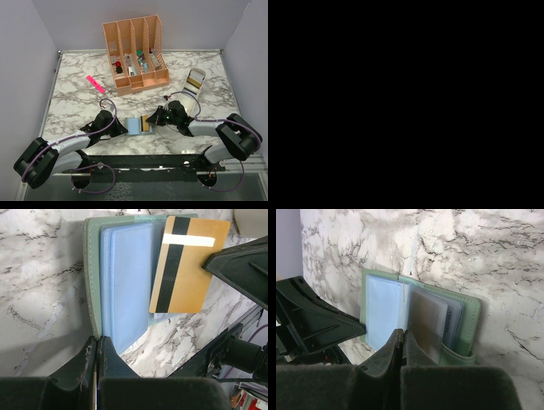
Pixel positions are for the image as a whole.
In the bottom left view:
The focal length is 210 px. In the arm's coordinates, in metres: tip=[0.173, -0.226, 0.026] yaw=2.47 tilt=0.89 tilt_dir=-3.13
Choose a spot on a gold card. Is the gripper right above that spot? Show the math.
Gold card: pixel (183, 263)
Spot straight below the gripper: (85, 333)
Offset right in the picture ≈ 0.082 m
Offset up in the picture ≈ 0.048 m
Picture right, in the arm's axes = (cos(yaw), sin(yaw)) = (cos(2.47), sin(2.47)) = (-0.783, 0.622)
Picture up, in the arm's axes = (-sin(yaw), cos(yaw)) = (-0.622, -0.783)
Move = offset right × picture right + offset up × picture up = 0.082 × (-0.783, 0.622) + 0.048 × (-0.622, -0.783) = (-0.094, 0.013) m
New position = tip + move = (0.173, -0.226) + (-0.094, 0.013) = (0.079, -0.213) m
Length of the move = √((-0.094)² + 0.013²) = 0.095 m
Lined up (within 0.02 m)? 0.095 ≥ 0.02, so no
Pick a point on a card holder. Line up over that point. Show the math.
Card holder: pixel (91, 278)
Spot straight below the gripper: (85, 333)
Offset right in the picture ≈ -0.009 m (measured parallel to the ground, though from here the point appears right of the landing spot)
Offset up in the picture ≈ 0.047 m
Picture right, in the arm's axes = (cos(yaw), sin(yaw)) = (cos(2.47), sin(2.47)) = (-0.783, 0.622)
Picture up, in the arm's axes = (-sin(yaw), cos(yaw)) = (-0.622, -0.783)
Move = offset right × picture right + offset up × picture up = -0.009 × (-0.783, 0.622) + 0.047 × (-0.622, -0.783) = (-0.022, -0.042) m
New position = tip + move = (0.173, -0.226) + (-0.022, -0.042) = (0.151, -0.268) m
Length of the move = √((-0.022)² + (-0.042)²) = 0.047 m
Already lined up (within 0.02 m)? 0.047 ≥ 0.02, so no
